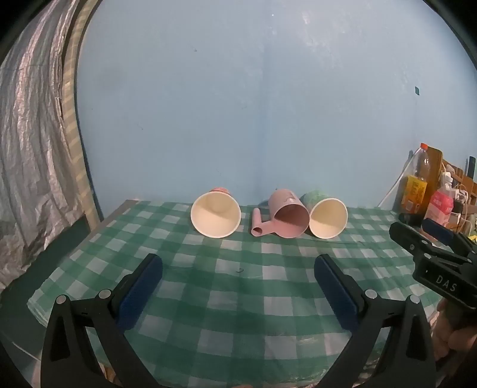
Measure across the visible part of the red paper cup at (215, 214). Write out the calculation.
True size ≈ 9.2 cm
Edges: (196, 230), (235, 199)
Size in pixels = √((235 − 196)² + (230 − 199)²) = 50 px
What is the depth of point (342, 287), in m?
0.07
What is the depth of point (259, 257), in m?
0.29
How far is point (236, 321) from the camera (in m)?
0.18
